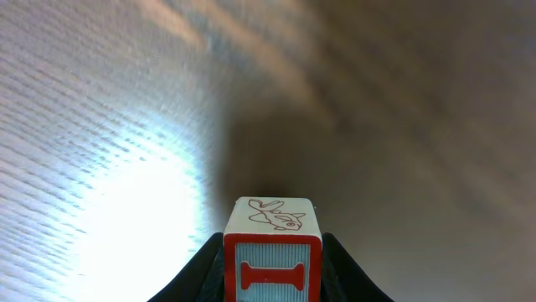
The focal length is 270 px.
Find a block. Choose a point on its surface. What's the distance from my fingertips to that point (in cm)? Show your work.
Where the fingertips would meet: pixel (267, 247), depth ~ 9.5 cm
Block: pixel (272, 236), depth ~ 7.9 cm
Ahead = object depth - fingertip depth = 7.9 - 9.5 = -1.6 cm
Right of the fingertips ~ 0.2 cm
Down from the fingertips ~ -0.9 cm
Distance = sqrt(ahead**2 + right**2 + down**2) = sqrt((-1.6)**2 + 0.2**2 + (-0.9)**2) = 1.8 cm
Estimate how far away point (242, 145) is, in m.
0.114
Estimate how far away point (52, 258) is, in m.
0.113
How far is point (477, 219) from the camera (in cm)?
13.4
